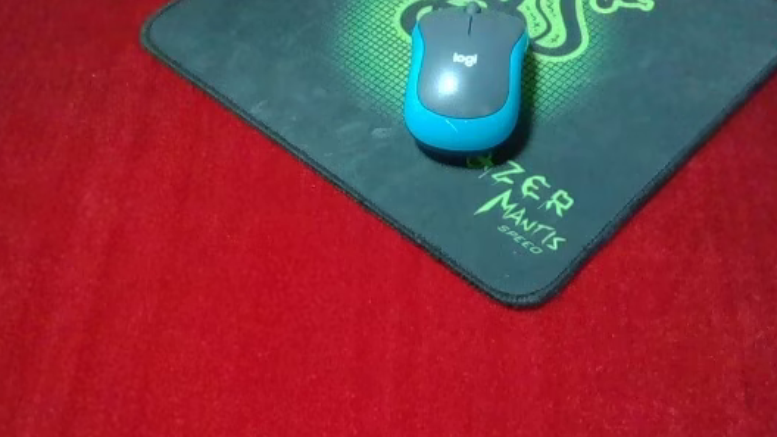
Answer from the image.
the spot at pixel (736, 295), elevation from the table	0 centimetres.
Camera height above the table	34 centimetres.
